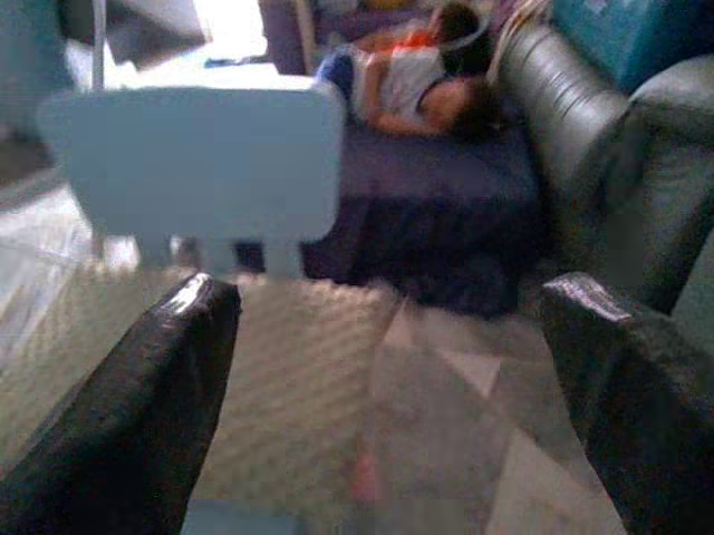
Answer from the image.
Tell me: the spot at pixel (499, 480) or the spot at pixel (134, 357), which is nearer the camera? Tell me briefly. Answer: The spot at pixel (134, 357) is in front.
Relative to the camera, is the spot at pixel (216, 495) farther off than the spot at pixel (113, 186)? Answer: No
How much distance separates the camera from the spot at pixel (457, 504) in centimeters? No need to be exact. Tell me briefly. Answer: Somewhere near 77 centimeters.
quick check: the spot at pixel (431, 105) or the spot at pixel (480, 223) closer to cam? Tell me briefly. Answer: It's the spot at pixel (480, 223).
